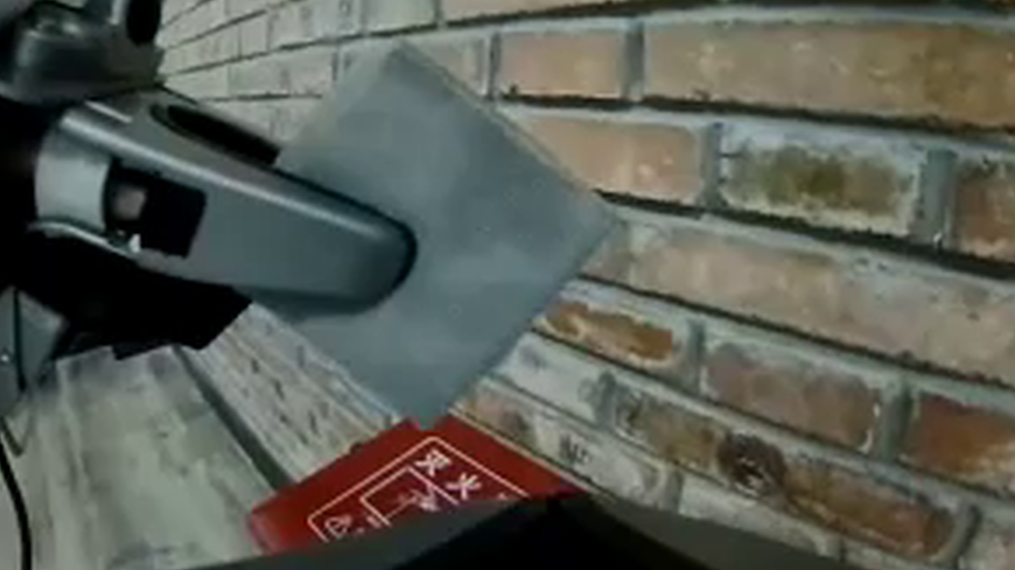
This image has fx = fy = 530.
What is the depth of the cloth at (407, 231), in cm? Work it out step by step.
Actual size ~ 9.5 cm
Opposite edges: (294, 133), (524, 332)
Apparent size = sqrt((524 - 294)**2 + (332 - 133)**2) = 304 px
Distance from the camera = focal length * actual size / apparent size = 530 * 9.5 / 304 = 16.6 cm
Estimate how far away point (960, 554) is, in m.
0.236
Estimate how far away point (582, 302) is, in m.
0.373
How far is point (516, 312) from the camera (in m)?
0.163
